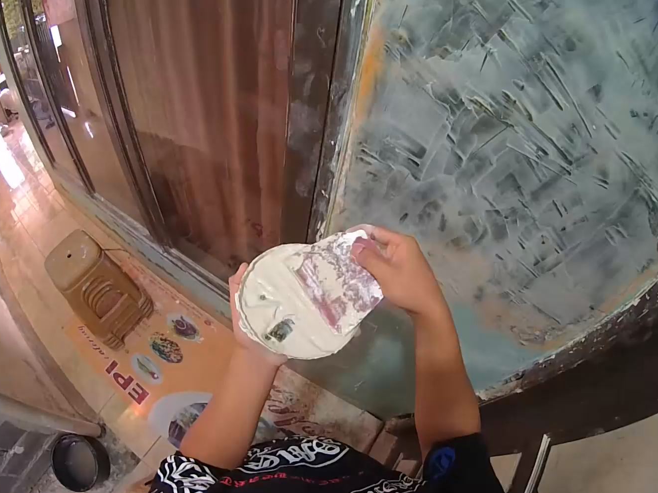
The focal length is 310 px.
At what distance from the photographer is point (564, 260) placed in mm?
384

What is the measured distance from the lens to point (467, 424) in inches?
13.38

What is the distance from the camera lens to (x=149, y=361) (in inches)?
52.61

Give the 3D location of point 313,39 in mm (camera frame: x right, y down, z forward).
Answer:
(-11, -300, 367)

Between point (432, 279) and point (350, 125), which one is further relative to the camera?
point (350, 125)

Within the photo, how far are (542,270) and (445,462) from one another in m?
0.331

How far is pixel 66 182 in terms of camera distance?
1557mm

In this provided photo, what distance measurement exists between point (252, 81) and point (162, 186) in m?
0.704

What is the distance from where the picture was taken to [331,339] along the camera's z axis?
1.137 feet

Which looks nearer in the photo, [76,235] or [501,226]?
[501,226]

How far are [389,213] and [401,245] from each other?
0.174m

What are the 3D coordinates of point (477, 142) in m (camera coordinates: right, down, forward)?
(0.202, -0.139, 0.359)

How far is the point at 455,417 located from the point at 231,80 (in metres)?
0.895

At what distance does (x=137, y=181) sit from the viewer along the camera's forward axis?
0.941 metres

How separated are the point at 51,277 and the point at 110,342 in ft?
1.681

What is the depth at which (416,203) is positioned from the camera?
0.479m

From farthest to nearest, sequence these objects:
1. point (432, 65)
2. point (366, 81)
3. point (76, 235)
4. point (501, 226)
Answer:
point (76, 235), point (501, 226), point (366, 81), point (432, 65)

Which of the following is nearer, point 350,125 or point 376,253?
point 376,253

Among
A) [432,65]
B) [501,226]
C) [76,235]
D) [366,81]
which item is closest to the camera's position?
[432,65]

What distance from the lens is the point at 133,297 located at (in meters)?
1.335

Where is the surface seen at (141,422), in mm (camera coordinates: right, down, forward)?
(-921, 897, 1135)

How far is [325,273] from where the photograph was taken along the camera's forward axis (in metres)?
0.387

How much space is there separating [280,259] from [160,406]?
1.365 metres
